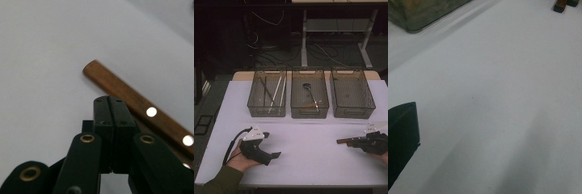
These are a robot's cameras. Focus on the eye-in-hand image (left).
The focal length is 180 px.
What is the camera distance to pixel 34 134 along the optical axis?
0.414 feet

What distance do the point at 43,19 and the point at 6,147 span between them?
129mm

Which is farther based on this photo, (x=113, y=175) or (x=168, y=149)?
(x=113, y=175)

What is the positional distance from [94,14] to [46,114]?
0.361 ft

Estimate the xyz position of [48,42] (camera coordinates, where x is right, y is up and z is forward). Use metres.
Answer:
(-0.046, 0.052, 0.164)

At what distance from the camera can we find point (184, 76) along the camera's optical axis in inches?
5.40

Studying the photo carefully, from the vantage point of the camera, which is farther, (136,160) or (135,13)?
(135,13)

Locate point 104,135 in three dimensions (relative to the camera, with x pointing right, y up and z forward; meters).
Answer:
(0.003, -0.016, 0.074)

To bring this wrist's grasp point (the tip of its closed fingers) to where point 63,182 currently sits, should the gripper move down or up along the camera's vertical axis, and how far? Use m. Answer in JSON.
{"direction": "down", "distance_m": 0.017}

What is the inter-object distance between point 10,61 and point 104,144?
0.13m

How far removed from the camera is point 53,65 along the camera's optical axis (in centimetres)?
15.2

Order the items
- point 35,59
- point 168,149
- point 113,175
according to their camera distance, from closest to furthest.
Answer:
point 168,149
point 113,175
point 35,59

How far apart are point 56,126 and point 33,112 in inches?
0.88

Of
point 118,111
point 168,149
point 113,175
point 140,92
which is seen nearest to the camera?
point 168,149

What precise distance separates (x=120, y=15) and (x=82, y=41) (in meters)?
0.05

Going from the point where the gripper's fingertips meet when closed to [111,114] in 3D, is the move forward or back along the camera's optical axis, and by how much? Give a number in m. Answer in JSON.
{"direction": "back", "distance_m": 0.029}

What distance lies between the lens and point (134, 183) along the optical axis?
6.9 centimetres

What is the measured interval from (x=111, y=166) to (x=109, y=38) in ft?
0.39

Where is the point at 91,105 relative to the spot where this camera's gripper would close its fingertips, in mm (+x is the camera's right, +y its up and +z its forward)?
(-8, 0, 20)

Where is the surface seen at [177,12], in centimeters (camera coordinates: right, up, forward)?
(7.5, 7.9, 16.7)

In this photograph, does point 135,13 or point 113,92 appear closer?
point 113,92

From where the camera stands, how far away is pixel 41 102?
0.449 feet

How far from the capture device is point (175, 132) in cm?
9.3

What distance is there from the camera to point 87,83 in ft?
0.46

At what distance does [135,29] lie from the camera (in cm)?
16.2

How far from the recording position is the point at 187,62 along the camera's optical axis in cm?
14.3

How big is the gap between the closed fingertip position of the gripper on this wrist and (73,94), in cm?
3.5
